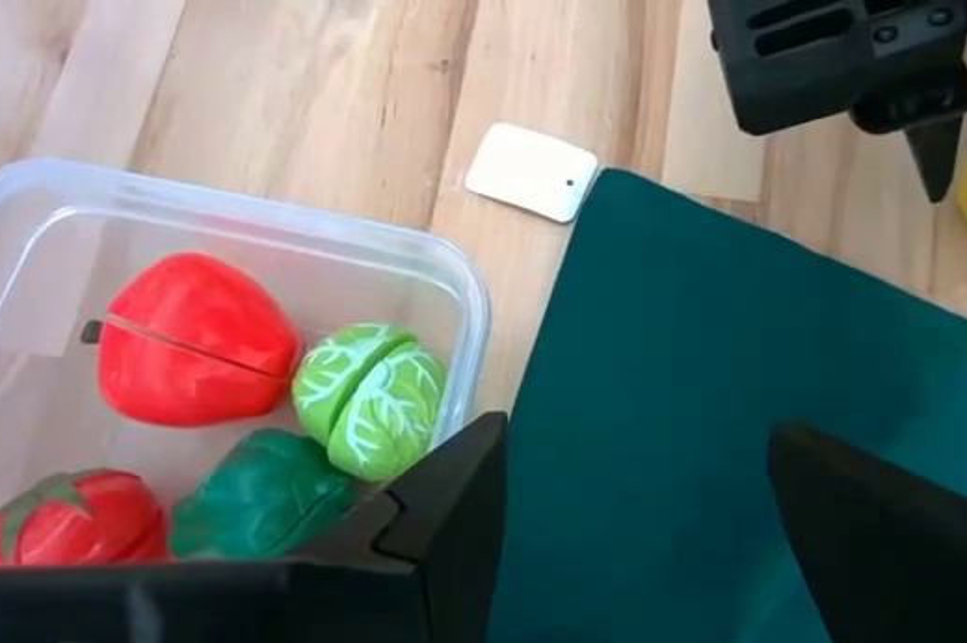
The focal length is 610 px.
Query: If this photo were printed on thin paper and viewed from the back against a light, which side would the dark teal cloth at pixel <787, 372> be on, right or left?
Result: left
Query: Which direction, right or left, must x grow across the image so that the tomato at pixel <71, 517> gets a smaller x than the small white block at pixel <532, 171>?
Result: right
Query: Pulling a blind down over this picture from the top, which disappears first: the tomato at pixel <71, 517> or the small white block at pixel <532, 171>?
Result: the small white block
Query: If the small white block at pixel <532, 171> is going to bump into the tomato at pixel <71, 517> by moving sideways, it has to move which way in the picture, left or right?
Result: left
